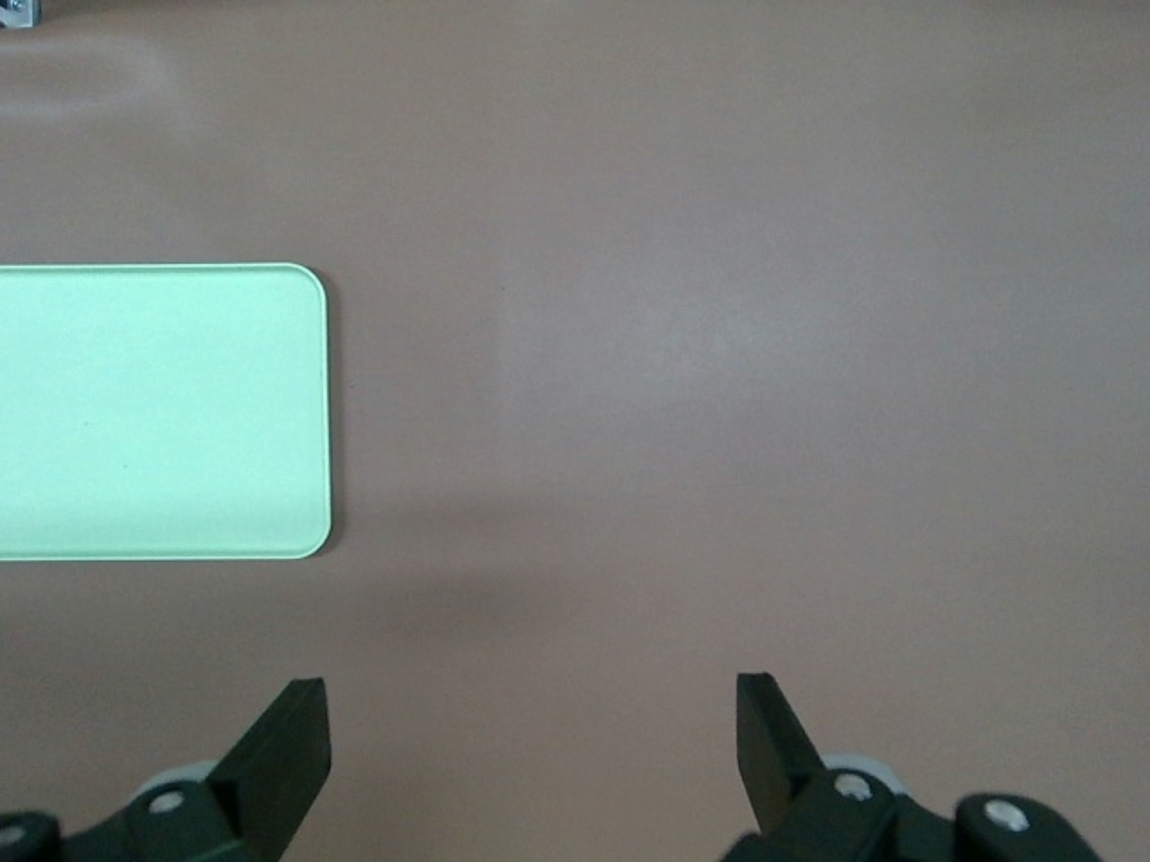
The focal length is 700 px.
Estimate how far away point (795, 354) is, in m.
0.631
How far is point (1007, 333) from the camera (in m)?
0.629
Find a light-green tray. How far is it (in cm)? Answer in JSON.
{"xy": [166, 387], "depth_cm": 63.1}
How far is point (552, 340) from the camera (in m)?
0.631
